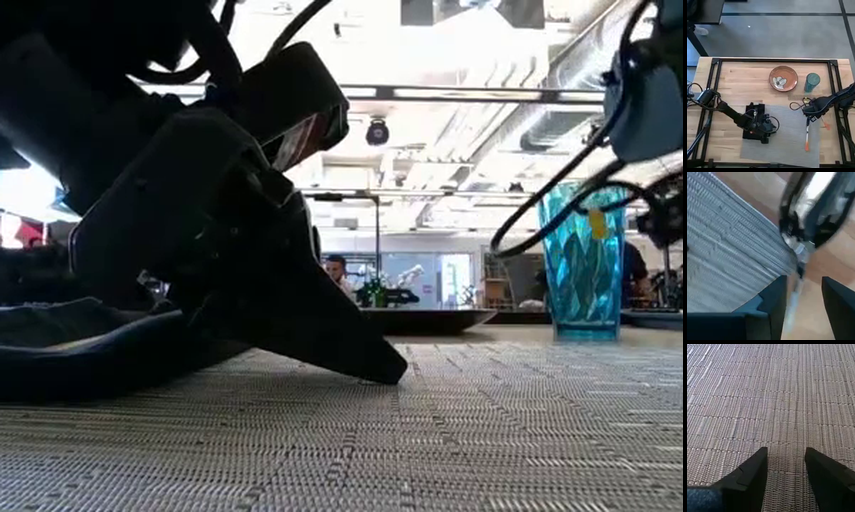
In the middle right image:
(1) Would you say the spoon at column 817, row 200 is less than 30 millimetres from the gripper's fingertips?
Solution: no
